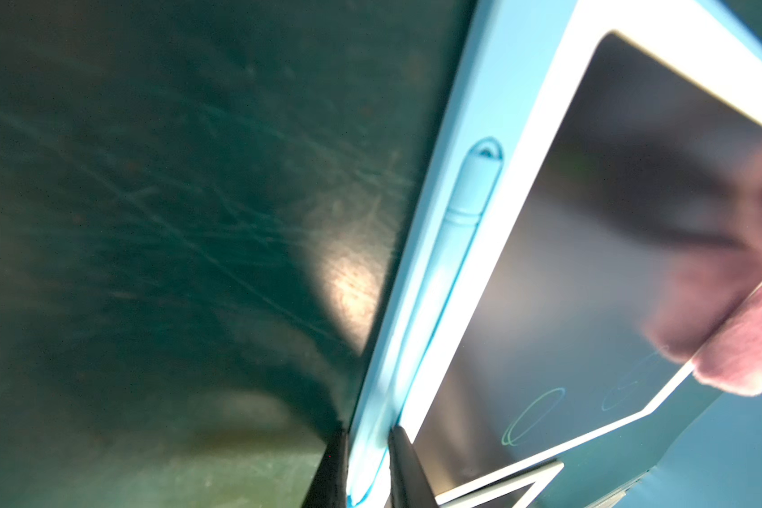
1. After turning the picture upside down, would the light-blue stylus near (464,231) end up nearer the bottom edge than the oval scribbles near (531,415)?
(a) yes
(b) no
(a)
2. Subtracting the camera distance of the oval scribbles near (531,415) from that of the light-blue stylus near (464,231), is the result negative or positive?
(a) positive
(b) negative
(b)
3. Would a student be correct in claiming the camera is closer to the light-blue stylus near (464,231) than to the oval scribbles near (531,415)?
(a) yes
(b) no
(a)
